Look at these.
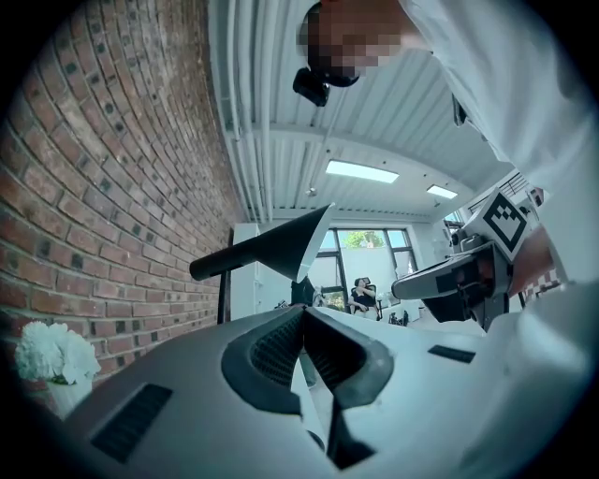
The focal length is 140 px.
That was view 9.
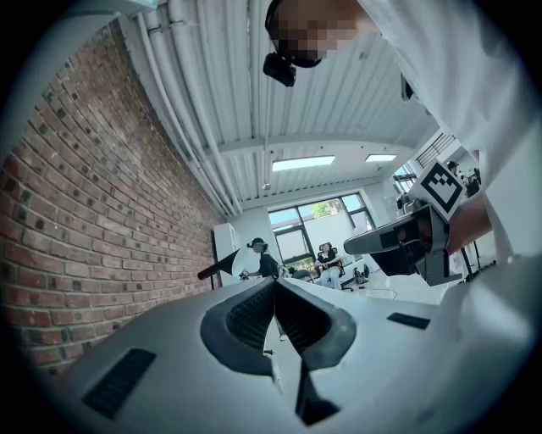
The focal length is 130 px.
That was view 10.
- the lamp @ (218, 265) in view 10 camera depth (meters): 0.57
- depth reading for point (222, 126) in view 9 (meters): 1.03
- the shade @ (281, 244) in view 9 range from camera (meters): 0.20
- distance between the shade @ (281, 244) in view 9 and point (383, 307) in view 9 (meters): 3.88
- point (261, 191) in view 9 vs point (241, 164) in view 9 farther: point (261, 191) in view 9
